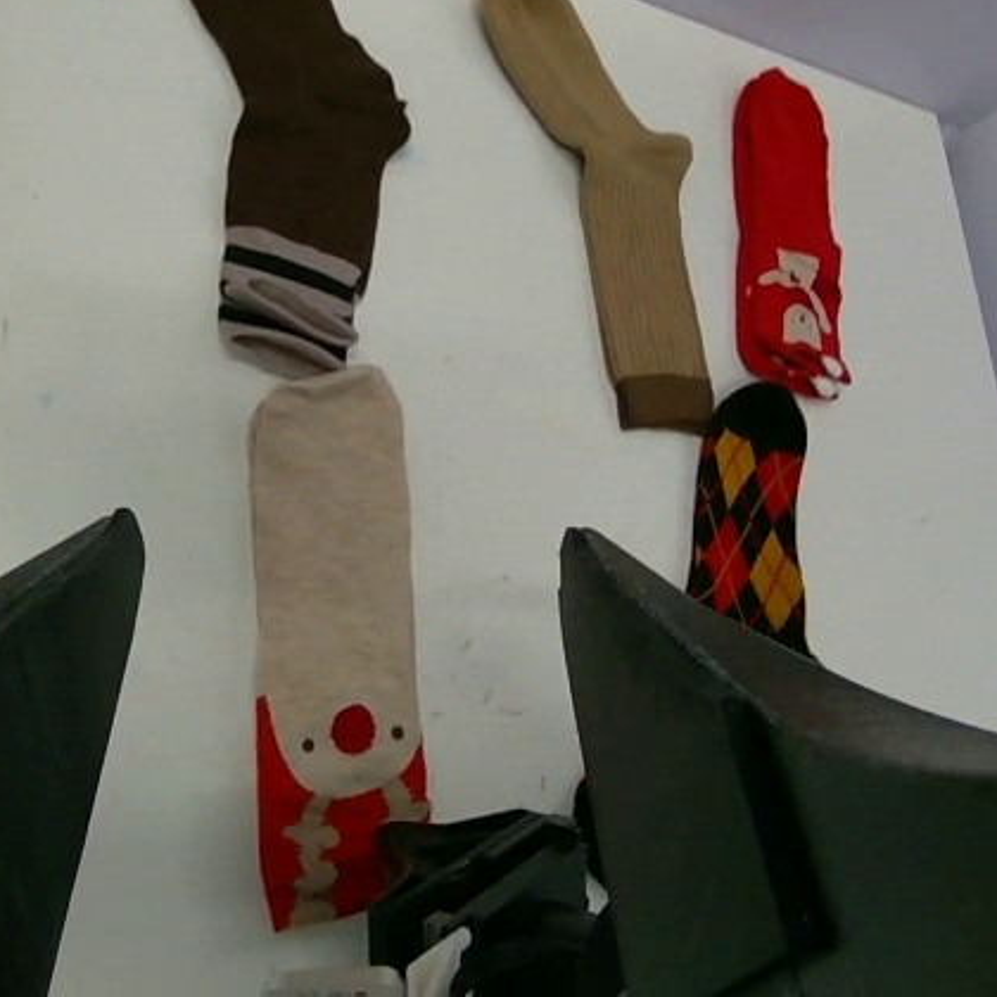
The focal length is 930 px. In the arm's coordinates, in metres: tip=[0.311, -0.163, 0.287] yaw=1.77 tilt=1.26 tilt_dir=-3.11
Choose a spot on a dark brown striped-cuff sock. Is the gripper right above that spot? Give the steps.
Dark brown striped-cuff sock: pixel (324, 124)
Going straight down, the gripper lands at: (65, 670)
Offset right in the image ≈ 0.092 m
Offset up in the image ≈ 0.285 m
Image right, in the arm's axes = (cos(yaw), sin(yaw)) = (cos(1.77), sin(1.77)) = (-0.198, 0.980)
Image up, in the arm's axes = (-sin(yaw), cos(yaw)) = (-0.980, -0.198)
Move = offset right * image right + offset up * image up = 0.092 * (-0.198, 0.980) + 0.285 * (-0.980, -0.198) = (-0.298, 0.034) m
Target = tip + move = (0.311, -0.163) + (-0.298, 0.034) = (0.013, -0.129) m
Distance to move = sqrt((-0.298)^2 + 0.034^2) = 0.300 m
Lined up (within 0.02 m)? 0.300 >= 0.02, so no
